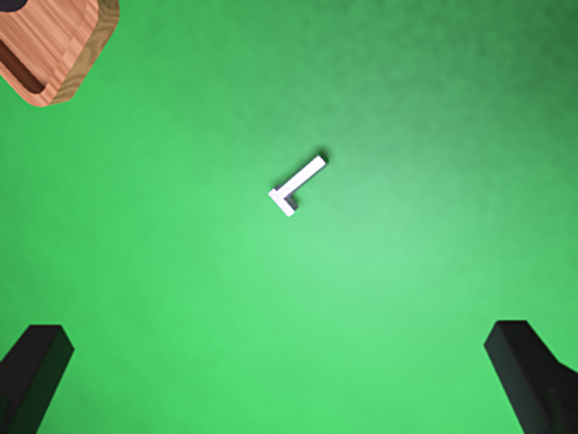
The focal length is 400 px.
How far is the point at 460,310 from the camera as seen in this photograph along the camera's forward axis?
0.219m

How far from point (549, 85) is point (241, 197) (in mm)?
159

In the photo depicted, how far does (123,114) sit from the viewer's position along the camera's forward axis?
23.9 cm

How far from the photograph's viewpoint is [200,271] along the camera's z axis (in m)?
0.271

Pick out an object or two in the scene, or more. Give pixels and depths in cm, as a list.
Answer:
- hex key (298, 181): 21.1 cm

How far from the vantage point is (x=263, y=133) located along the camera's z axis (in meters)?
0.215

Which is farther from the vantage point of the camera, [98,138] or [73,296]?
[73,296]

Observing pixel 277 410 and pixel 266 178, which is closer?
pixel 266 178

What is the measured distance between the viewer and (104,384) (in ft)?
1.202

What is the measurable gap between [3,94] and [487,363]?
0.343 meters

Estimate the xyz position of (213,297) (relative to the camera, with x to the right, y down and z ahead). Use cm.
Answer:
(-5.2, 5.6, 27.6)

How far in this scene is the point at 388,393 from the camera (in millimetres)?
260

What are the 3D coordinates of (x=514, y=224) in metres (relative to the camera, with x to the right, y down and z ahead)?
(0.108, 0.004, 0.192)

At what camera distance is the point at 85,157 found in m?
0.263

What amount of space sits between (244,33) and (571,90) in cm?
14.6

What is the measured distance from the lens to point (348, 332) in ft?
0.823

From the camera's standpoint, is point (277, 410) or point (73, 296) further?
point (73, 296)

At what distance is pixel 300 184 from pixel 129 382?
0.259m
